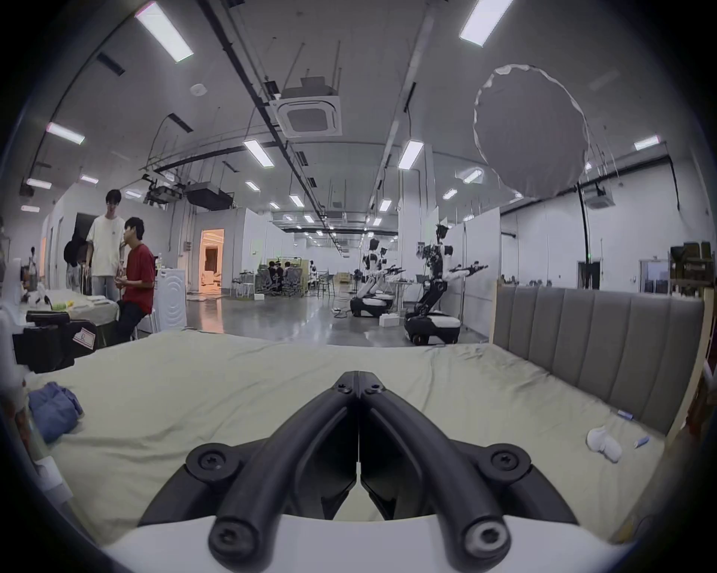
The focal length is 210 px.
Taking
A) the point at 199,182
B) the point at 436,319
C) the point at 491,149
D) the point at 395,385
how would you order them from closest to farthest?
the point at 395,385
the point at 491,149
the point at 436,319
the point at 199,182

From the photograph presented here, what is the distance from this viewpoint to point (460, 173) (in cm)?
597.1

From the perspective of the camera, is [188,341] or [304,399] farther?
[188,341]

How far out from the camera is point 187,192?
476.1 centimetres

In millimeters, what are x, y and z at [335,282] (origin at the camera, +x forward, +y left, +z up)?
(7076, 776, 165)

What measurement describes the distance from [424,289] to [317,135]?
318.2cm

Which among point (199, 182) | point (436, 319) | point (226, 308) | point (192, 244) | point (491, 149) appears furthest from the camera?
point (192, 244)

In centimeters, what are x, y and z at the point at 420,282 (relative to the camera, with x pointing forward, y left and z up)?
(375.7, -113.1, 8.3)

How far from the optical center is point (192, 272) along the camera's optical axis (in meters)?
5.954

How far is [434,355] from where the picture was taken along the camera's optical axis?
942 millimetres

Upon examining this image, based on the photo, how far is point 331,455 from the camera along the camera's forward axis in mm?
65

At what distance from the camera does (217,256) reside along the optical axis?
6.287 meters

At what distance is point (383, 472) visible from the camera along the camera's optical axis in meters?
0.065

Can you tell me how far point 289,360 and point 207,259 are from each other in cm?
745.8

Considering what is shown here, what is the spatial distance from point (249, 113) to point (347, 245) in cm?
516.5

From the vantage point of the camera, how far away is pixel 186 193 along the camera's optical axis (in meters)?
4.834

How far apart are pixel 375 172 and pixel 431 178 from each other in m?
1.973

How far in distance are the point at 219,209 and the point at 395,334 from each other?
7156 mm

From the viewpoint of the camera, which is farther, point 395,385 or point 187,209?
point 187,209

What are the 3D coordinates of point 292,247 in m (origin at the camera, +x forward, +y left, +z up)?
(7.440, 2.386, 1.460)

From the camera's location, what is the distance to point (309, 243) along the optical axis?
7438 mm

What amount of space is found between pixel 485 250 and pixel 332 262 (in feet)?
17.681

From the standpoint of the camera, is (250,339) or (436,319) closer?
(250,339)
